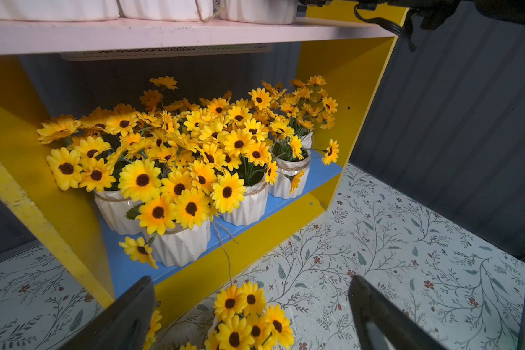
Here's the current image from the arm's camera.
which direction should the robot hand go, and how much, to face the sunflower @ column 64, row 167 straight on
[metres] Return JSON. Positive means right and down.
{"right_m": -0.182, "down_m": -0.005}
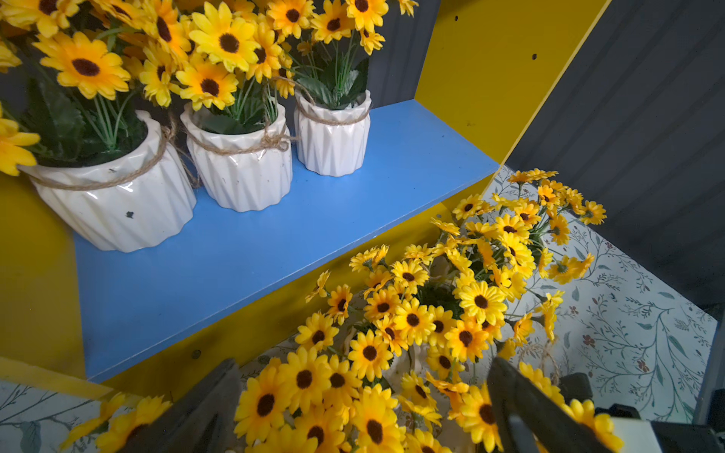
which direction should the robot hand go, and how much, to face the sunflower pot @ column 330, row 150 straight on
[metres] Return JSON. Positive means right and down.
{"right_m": -0.035, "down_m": -0.031}
